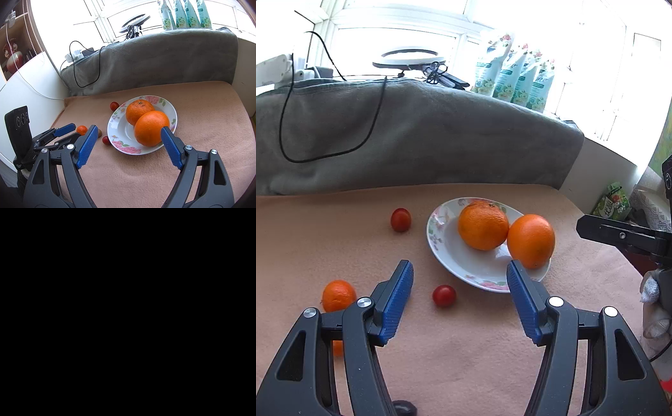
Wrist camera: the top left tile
Q: Determine whether the floral plate at (118, 132) is positioned at a distance of less than 39 cm from the camera.
A: Yes
Q: Determine whether the cherry tomato at (106, 140) is positioned at a distance of less than 10 cm from the camera.
A: No
Q: Determine whether the small mandarin at (82, 129) is positioned at a distance of less than 40 cm from the camera.
A: Yes
Q: Determine whether the surface at (138, 135) is positioned at a distance of less than 24 cm from the camera.
A: Yes
Q: Determine whether the surface at (177, 73) is positioned at a distance of less than 60 cm from the camera.
A: Yes
Q: Determine whether the surface at (106, 57) is positioned at a distance of less than 16 cm from the camera.
A: No
Q: please estimate depth for the surface at (137, 111)
Reply in plain English.
A: Approximately 22 cm.
